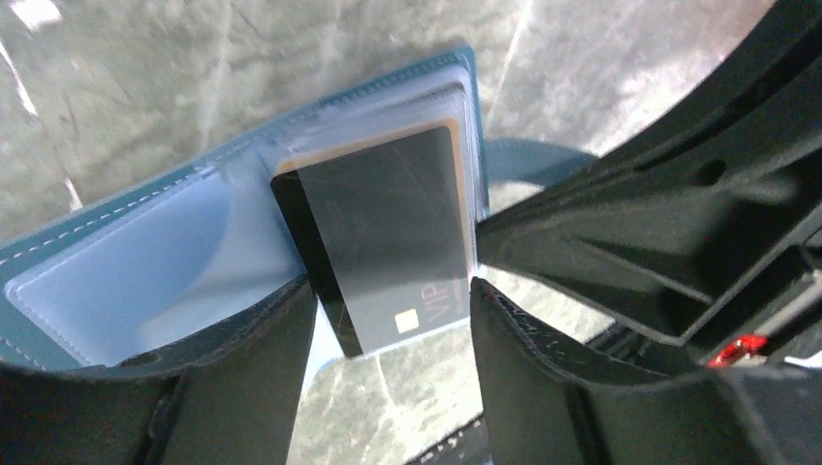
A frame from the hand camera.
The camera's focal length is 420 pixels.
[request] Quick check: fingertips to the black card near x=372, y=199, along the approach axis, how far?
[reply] It's 0.8 centimetres.
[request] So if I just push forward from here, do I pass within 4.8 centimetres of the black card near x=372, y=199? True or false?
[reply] true
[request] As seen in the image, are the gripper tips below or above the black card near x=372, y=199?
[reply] The gripper tips appear below the black card near x=372, y=199 in the image.
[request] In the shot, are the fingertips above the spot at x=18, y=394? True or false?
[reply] True.
